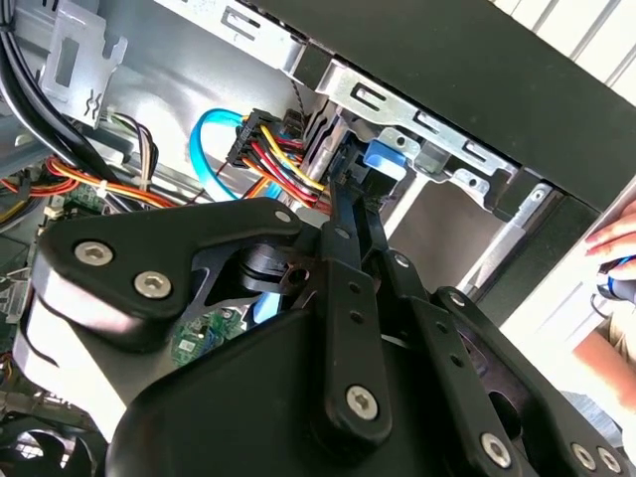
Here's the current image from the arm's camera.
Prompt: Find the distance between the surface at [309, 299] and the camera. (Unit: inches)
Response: 3.8

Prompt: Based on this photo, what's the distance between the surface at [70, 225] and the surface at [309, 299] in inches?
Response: 2.1

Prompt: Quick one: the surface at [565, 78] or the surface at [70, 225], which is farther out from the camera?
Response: surface at [565, 78]

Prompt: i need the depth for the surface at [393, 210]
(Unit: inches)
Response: 6.7

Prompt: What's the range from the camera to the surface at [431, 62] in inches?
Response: 4.9

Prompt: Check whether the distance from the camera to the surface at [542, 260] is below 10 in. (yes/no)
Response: Yes

